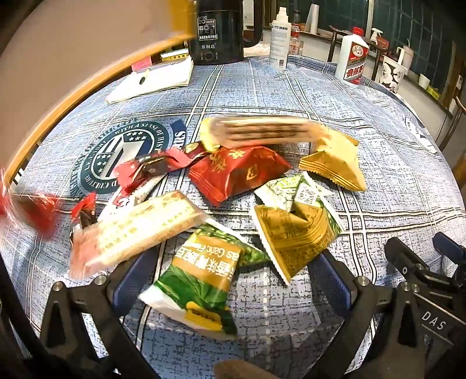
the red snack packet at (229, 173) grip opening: 1.2 inches
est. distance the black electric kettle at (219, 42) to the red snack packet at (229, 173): 16.3 inches
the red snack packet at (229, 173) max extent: 2.4 inches
